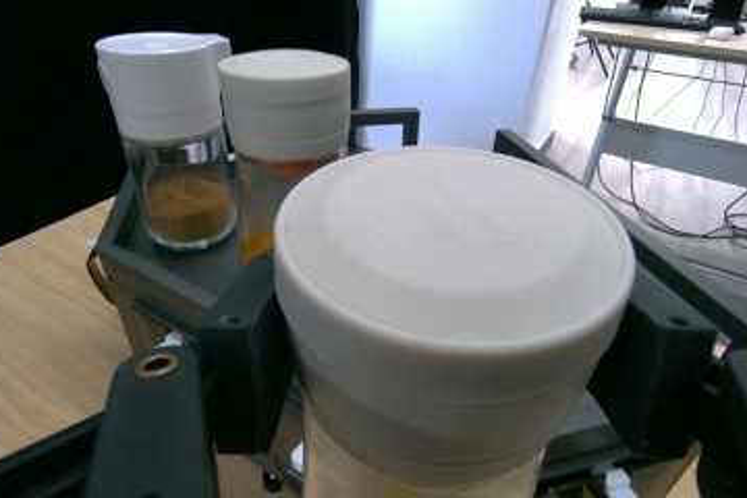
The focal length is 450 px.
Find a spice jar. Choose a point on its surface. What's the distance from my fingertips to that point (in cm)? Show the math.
Where the fingertips would meet: pixel (426, 274), depth ~ 11.2 cm
Spice jar: pixel (158, 67), depth ~ 23.6 cm
Ahead = object depth - fingertip depth = 23.6 - 11.2 = 12.4 cm
Right of the fingertips ~ -13.1 cm
Down from the fingertips ~ -10.2 cm
Straight-line distance = sqrt(ahead**2 + right**2 + down**2) = sqrt(12.4**2 + (-13.1)**2 + (-10.2)**2) = 20.7 cm
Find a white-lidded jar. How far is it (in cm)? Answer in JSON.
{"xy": [457, 266], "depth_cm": 5.6}
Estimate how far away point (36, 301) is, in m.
0.437
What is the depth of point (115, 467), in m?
0.046
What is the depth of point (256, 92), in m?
0.177
